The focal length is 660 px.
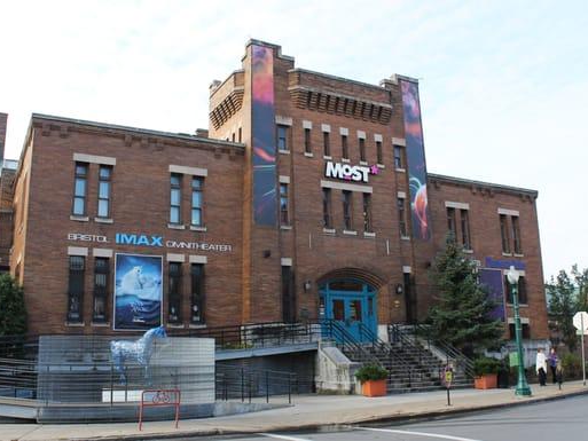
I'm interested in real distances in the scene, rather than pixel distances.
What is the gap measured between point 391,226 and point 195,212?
10.2 m

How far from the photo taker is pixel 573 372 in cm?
3224

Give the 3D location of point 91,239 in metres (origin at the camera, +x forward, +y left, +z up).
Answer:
(27.21, 8.33, -0.80)

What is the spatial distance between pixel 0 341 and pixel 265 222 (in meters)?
12.1

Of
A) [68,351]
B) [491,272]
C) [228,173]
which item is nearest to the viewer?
[68,351]

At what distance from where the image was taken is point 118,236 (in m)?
27.7

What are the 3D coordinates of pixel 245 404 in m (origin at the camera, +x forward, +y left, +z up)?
(20.19, 1.47, -5.63)

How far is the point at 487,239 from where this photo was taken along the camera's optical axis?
126 ft

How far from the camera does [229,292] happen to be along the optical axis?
1166 inches

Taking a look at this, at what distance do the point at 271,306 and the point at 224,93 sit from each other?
11618 millimetres

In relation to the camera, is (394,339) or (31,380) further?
(394,339)

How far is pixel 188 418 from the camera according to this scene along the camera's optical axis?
1833 cm

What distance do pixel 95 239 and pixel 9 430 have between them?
12597 millimetres

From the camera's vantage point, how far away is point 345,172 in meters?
33.0

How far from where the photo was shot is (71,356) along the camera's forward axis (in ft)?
59.8

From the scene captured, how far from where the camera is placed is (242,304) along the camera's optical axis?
29.6 meters

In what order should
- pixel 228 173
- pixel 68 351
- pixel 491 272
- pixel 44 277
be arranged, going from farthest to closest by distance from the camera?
pixel 491 272
pixel 228 173
pixel 44 277
pixel 68 351

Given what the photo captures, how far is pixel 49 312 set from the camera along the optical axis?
2579cm

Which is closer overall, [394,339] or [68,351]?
[68,351]

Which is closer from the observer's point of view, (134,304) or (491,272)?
(134,304)

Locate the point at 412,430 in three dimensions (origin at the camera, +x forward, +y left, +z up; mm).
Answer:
(15162, -2703, -4803)

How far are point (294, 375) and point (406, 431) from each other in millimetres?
13184

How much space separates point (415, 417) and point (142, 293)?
45.7 ft
